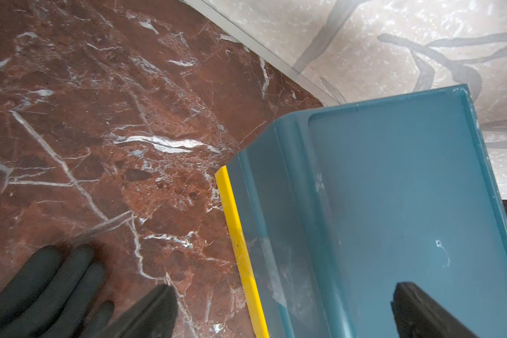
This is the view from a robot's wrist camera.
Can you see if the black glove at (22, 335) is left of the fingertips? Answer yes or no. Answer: Yes
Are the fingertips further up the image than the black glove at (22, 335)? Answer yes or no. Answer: Yes
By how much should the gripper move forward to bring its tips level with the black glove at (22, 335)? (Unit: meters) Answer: 0.053 m
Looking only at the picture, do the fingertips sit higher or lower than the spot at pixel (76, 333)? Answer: Higher
